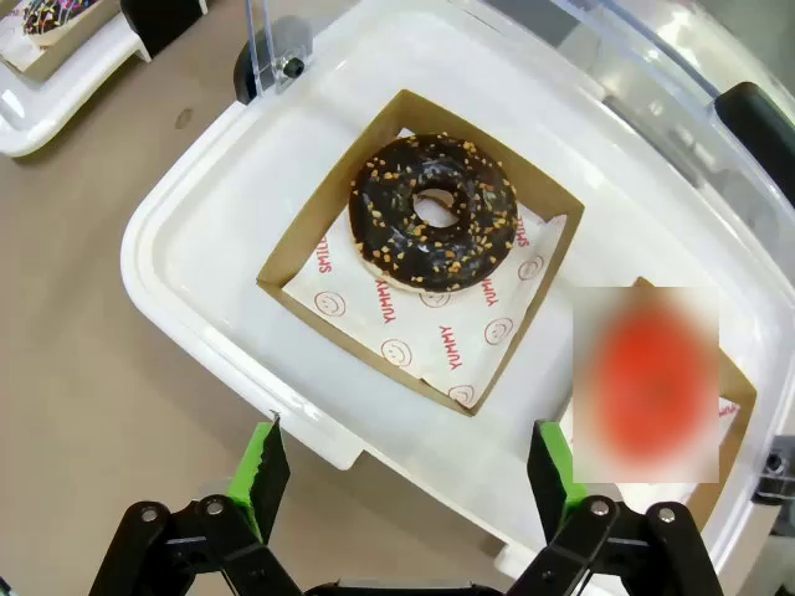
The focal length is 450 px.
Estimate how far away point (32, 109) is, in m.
0.230
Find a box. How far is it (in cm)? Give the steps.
Position in the image: (410, 111)
Edges: (322, 181), (533, 317)
Apparent span = sqrt((533 - 322)**2 + (317 - 181)**2) = 251 px
Real span ~ 13.2 cm
Depth = focal length * real span / apparent span = 450 * 13.2 / 251 = 23.7 cm
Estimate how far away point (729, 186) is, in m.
0.281
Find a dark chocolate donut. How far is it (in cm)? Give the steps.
Position in the image: (426, 257)
Edges: (350, 222), (516, 204)
Apparent span = sqrt((516 - 350)**2 + (222 - 204)**2) = 167 px
Real span ~ 8.9 cm
Depth = focal length * real span / apparent span = 450 * 8.9 / 167 = 24.0 cm
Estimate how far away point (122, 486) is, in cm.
21.8
